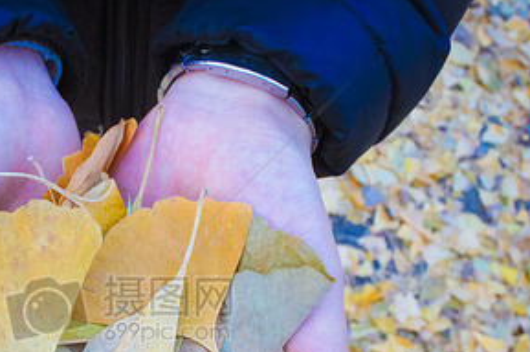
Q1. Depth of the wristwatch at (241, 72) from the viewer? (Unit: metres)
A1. ~0.379 m

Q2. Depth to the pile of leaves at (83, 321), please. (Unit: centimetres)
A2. ~35.4 cm

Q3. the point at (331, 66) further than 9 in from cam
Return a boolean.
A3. true

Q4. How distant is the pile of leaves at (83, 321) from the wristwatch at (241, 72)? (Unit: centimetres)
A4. ~11.2 cm

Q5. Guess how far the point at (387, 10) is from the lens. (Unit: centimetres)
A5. ~36.1 cm

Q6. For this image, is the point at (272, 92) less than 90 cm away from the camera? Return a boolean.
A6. true

